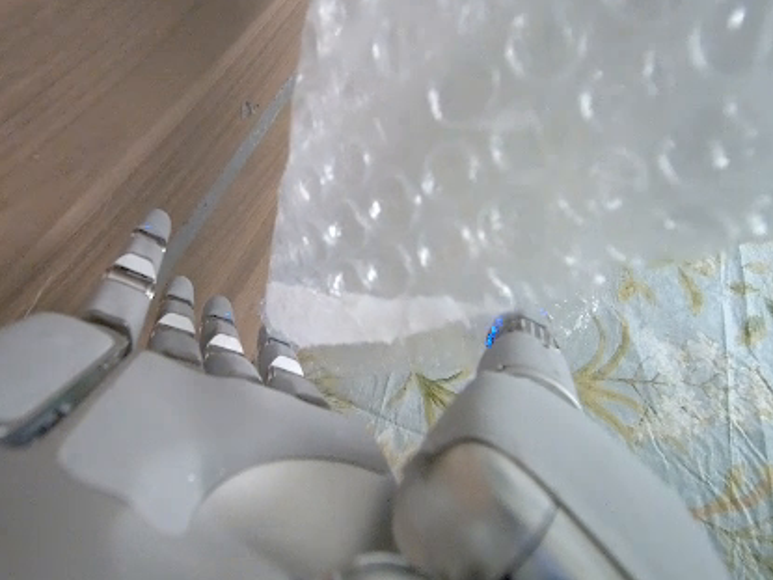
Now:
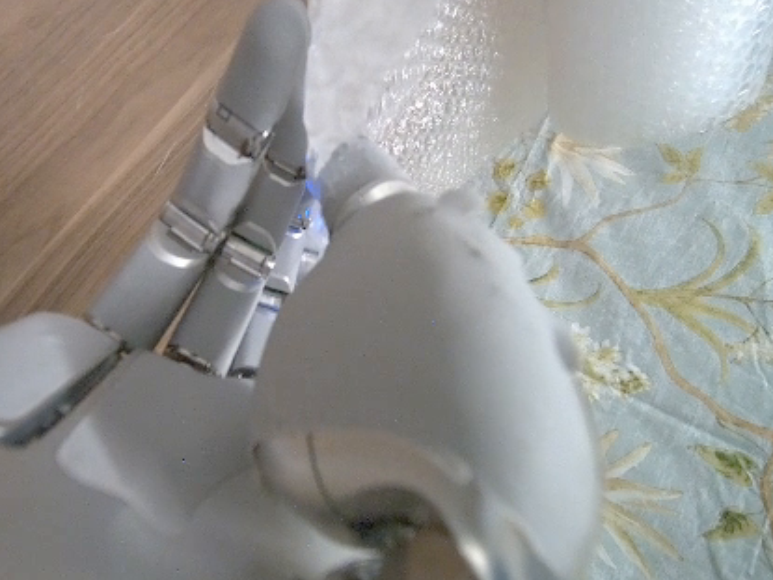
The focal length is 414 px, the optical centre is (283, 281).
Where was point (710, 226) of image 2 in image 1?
[589, 314]
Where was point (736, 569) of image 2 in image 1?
out of view
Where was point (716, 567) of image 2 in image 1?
out of view
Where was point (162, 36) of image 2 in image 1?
[35, 139]
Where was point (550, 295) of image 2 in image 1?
hidden
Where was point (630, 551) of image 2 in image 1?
out of view
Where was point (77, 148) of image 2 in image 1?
out of view
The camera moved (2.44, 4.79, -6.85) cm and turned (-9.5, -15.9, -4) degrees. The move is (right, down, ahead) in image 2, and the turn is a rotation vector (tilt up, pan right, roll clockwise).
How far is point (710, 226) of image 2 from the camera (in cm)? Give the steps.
Match in image 1: (589, 314)
Lens distortion: small
Corrected for the turn = (589, 314) rotated by (9.5, 15.9, 4) degrees = (815, 277)
Shift in x = 815 - 710 = 105 px
Pixels from centre = 815 - 283 = 532 px
Depth = (focal length * move right - pixels from centre * move ahead) / shift = (414 * 2.44 - 532 * (-6.85)) / 105 = (1010.16 - (-3644.2)) / 105 = 4654.36 / 105 = 44.3 cm
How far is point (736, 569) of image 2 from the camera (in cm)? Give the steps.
Match in image 1: out of view, so can't triangulate
Depth by eye ~ 36.2 cm
